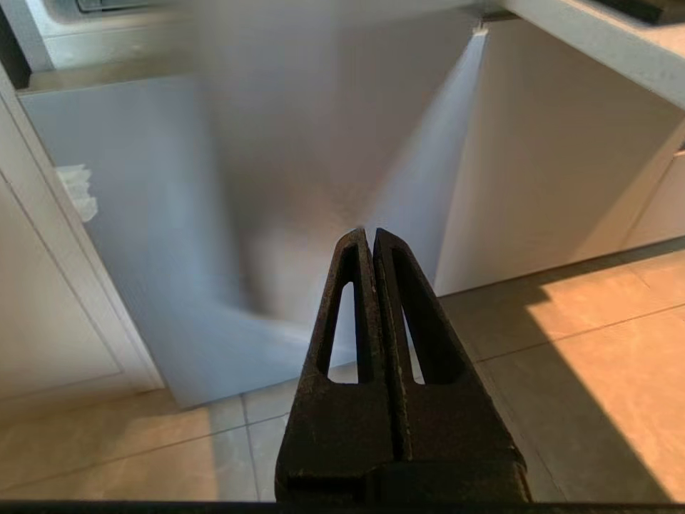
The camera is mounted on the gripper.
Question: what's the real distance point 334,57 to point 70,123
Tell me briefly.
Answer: My estimate is 13.5 in.

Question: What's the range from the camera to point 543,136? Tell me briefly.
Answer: 36.1 in, roughly.

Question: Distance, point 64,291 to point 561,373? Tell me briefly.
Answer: About 44.1 in apart.

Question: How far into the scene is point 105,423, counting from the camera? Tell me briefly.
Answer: 41.7 in or so.

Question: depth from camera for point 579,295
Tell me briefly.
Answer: About 51.8 in from the camera.

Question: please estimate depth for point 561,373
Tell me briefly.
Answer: Somewhere near 45.4 in.

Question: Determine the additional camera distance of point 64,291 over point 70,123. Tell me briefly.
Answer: Something like 10.8 in.

